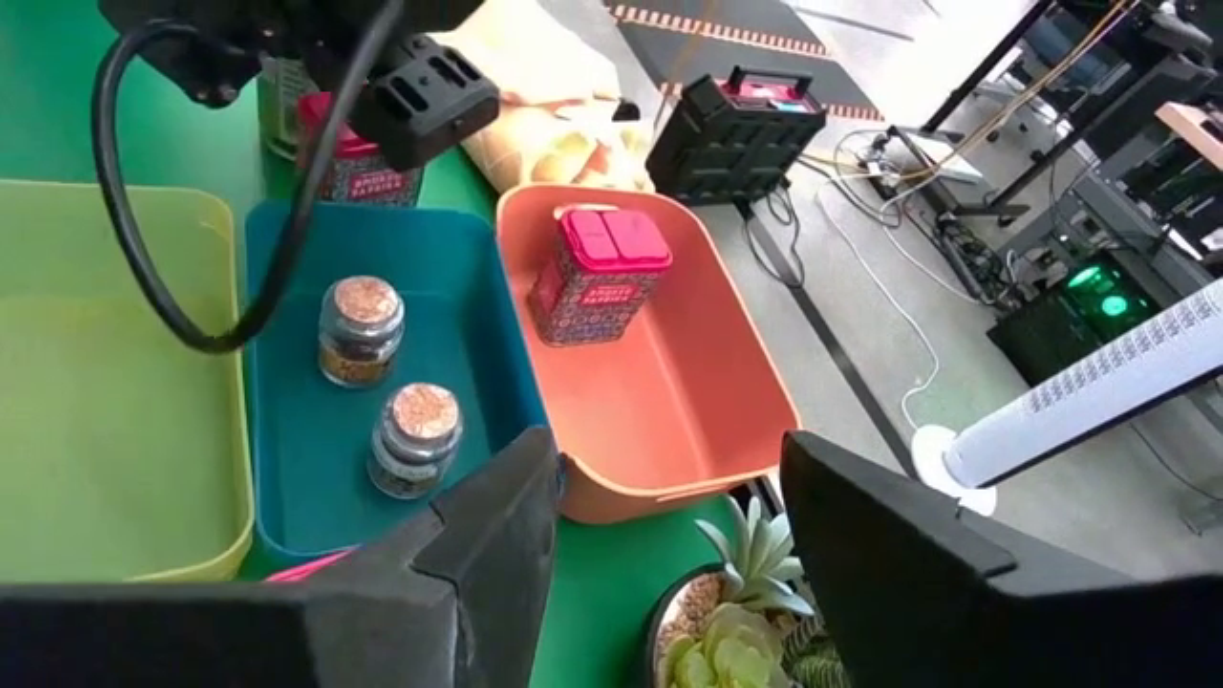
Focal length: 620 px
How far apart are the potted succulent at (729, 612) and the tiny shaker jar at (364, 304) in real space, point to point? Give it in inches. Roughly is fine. Straight line: 9 inches.
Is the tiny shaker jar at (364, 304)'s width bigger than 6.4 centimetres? no
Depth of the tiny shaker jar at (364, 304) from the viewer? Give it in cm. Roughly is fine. 30 centimetres from the camera.
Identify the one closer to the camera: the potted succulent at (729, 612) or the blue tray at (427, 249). The potted succulent, by the look of it.
